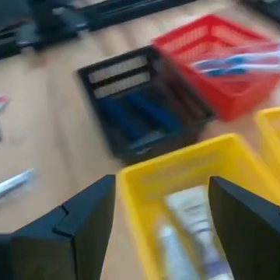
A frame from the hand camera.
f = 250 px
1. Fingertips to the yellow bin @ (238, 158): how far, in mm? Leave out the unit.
138
